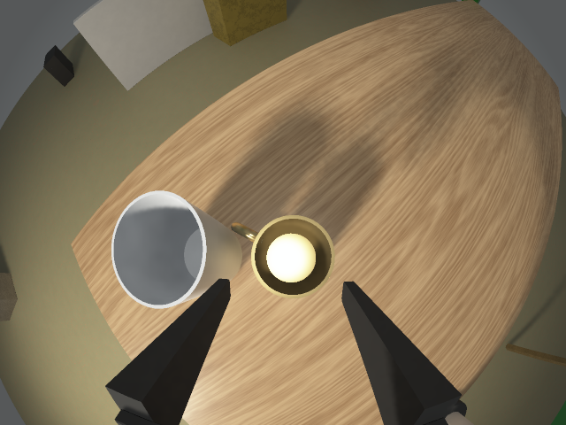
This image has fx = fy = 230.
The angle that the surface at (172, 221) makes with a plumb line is 1°.
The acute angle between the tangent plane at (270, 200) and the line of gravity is 90°.
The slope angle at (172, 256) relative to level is 88°.
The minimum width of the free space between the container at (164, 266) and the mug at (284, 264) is 0.7 cm.
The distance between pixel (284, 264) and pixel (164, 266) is 14.8 cm.
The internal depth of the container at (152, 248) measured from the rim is 14.1 cm.
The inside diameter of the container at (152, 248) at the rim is 8.7 cm.
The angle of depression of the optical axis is 78°.
